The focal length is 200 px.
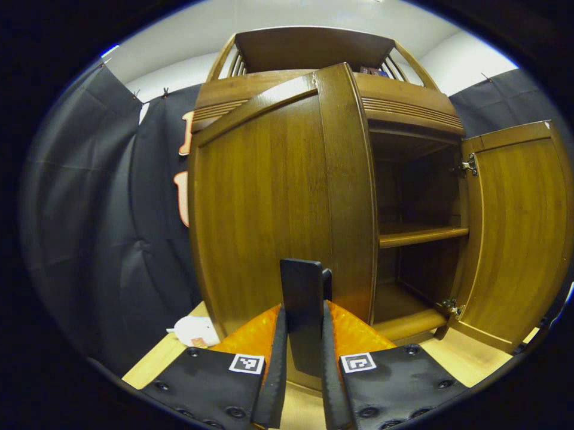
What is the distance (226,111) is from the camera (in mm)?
284

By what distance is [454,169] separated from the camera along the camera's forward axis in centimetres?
31.9

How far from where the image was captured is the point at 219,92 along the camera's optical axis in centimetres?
28.8

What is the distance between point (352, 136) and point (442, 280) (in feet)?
1.731

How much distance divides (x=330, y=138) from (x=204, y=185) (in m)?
0.216

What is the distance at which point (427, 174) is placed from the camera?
44.3 centimetres

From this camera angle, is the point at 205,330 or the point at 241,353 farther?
the point at 205,330

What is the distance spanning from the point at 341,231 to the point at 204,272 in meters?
0.253

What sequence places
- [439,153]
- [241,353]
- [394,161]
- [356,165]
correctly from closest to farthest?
1. [241,353]
2. [356,165]
3. [439,153]
4. [394,161]

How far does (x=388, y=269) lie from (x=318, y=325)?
676 millimetres

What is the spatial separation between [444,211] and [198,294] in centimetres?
113.9

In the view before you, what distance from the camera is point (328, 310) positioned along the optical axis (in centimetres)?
10.9

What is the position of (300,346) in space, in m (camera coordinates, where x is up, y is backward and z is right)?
(-0.101, -0.100, 0.008)

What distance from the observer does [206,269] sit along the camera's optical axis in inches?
11.34

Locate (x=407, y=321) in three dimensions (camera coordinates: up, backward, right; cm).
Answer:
(-32.0, -35.7, 31.5)

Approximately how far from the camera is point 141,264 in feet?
2.337

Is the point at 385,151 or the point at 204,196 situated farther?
the point at 385,151

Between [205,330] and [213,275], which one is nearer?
[213,275]

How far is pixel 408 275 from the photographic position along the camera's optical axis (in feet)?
1.831

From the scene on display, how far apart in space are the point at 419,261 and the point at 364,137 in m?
0.584

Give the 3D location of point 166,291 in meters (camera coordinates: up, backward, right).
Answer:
(-0.448, -0.779, -0.637)

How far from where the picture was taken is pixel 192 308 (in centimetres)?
85.5

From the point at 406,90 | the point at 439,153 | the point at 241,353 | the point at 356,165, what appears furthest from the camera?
the point at 439,153
